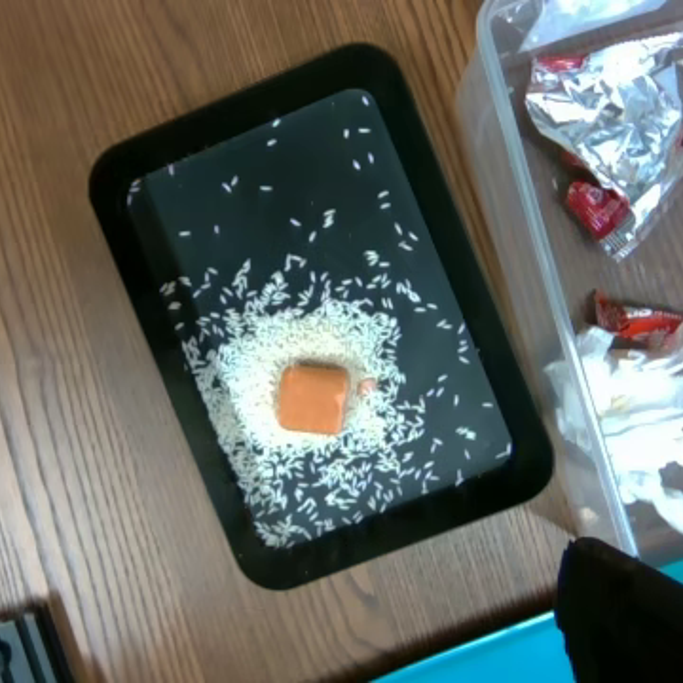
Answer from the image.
Prompt: how much do we shift the wrist sideways to center the fingers on the orange cube located at (x=313, y=389)
Response: 27 millimetres to the right.

Prompt: left shift needed to align gripper with the black tray located at (x=154, y=249)?
Response: Yes.

Prompt: Would the hand remain short of the black tray located at (x=154, y=249) following a 100 millimetres forward move along its axis?
Response: Yes.

Prompt: How far forward of the tool tip is the orange cube located at (x=313, y=389), along the tool axis?
Response: 237 millimetres.

